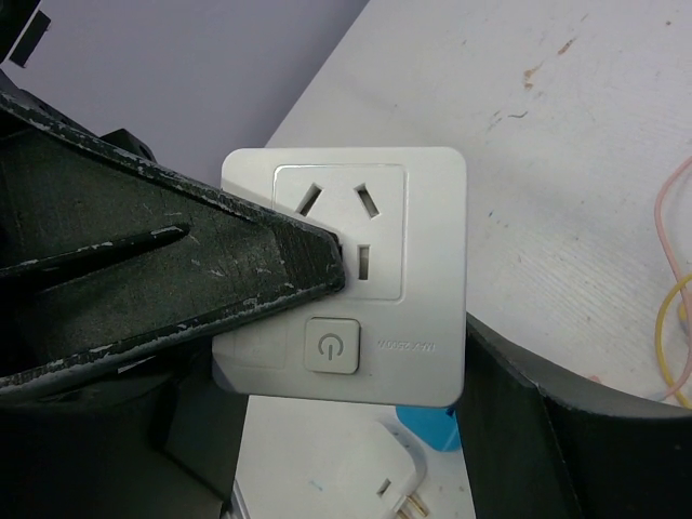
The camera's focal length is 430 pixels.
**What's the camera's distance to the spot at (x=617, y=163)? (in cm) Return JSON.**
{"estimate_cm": 29.2}

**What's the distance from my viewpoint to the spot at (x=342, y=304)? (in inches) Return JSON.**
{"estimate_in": 3.7}

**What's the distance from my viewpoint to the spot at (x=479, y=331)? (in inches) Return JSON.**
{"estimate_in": 4.3}

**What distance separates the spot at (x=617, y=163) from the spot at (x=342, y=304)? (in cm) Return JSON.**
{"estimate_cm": 28.2}

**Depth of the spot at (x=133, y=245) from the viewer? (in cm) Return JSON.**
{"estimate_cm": 8.9}

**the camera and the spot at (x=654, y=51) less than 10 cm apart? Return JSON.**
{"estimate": false}

